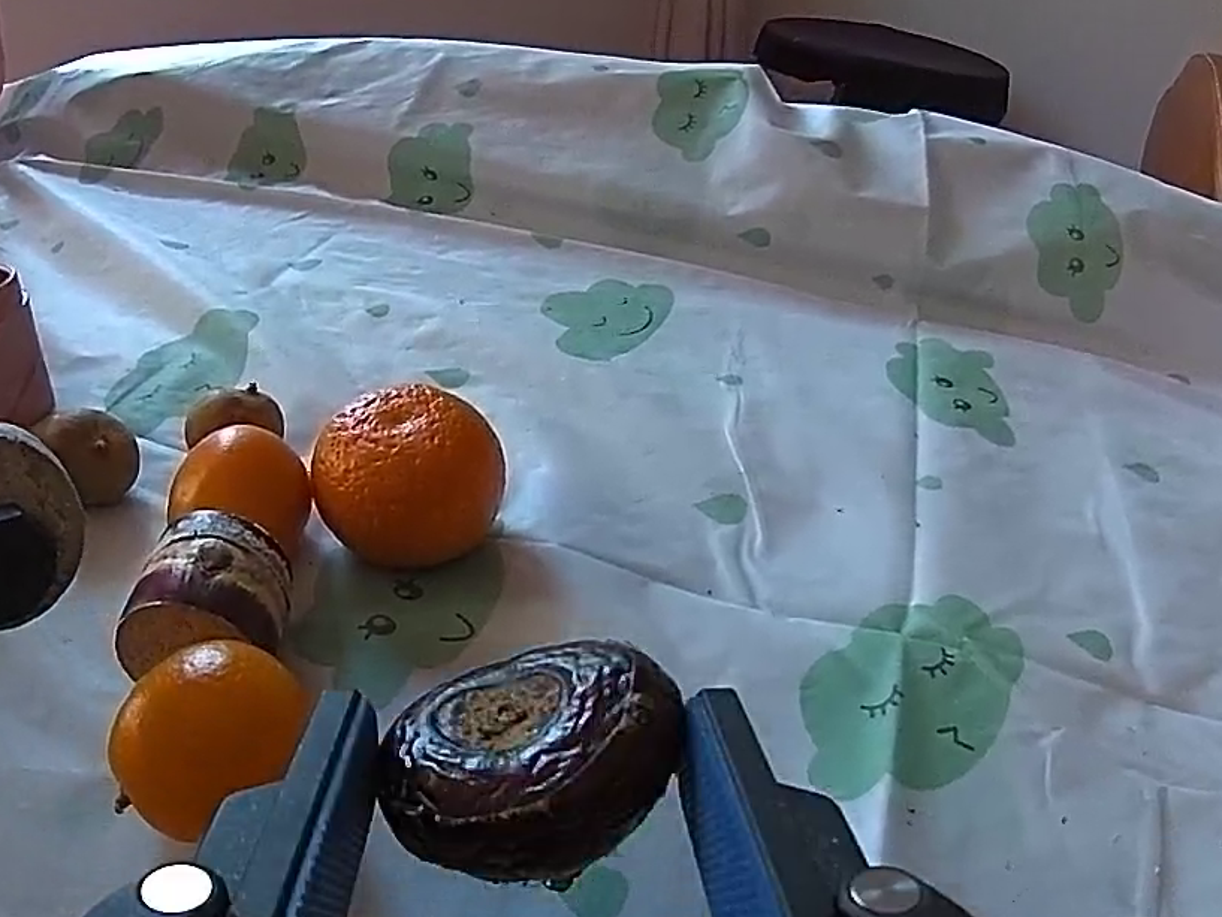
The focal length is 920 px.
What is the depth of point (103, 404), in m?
0.27
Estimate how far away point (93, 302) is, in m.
0.33
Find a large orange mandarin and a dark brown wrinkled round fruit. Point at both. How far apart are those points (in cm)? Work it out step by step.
Large orange mandarin: at (407, 471), depth ≈ 20.2 cm
Dark brown wrinkled round fruit: at (534, 756), depth ≈ 10.7 cm
Gap across the image ≈ 4.4 cm
Depth gap = 20.2 - 10.7 = 9.5 cm
Distance = √(gap across the image² + depth gap²) = √(4.4² + 9.5²) = 10.5 cm
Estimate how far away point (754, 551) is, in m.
0.22
